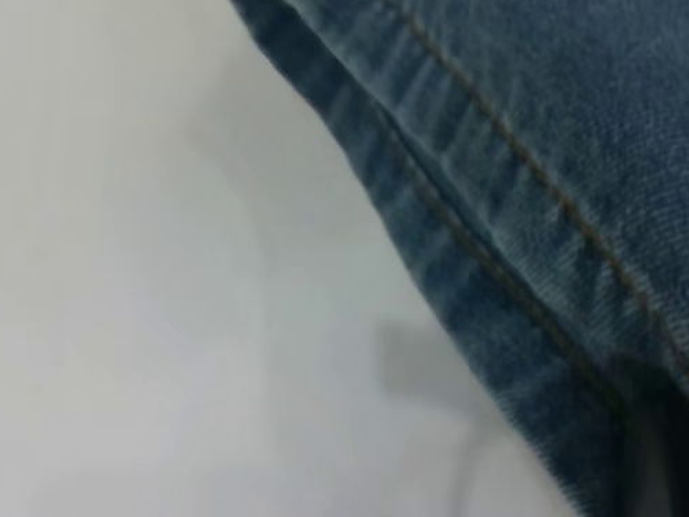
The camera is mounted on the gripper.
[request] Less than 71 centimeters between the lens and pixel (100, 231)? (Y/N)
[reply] Y
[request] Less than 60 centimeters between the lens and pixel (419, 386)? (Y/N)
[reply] Y
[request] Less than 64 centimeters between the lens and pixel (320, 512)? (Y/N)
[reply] Y
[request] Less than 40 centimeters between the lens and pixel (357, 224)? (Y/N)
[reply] Y
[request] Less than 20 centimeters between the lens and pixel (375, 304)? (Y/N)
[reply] N
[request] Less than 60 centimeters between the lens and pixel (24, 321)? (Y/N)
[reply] Y
